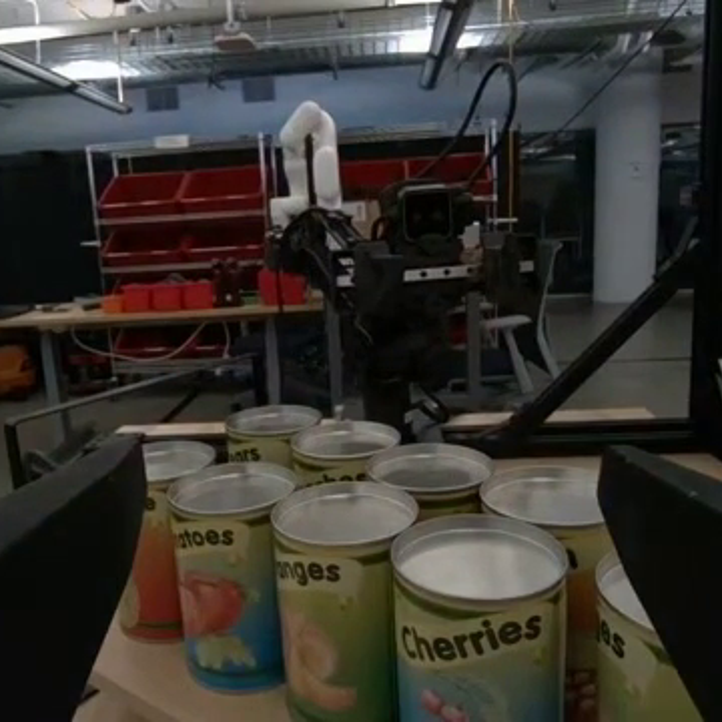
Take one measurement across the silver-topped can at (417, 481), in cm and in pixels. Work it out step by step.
True span ≈ 5.1 cm
Edges: (378, 481), (482, 481)
Span in the image = 482 − 378 = 104 px
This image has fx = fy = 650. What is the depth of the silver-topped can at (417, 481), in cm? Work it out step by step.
Distance = focal length × true span / span in the image = 650 × 5.1 / 104 = 31.9 cm
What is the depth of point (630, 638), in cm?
20.6
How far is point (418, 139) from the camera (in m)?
3.844
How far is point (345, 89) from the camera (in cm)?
518.5
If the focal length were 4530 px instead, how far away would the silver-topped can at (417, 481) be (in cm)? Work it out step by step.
Distance = focal length × true span / span in the image = 4530 × 5.1 / 104 = 222.1 cm
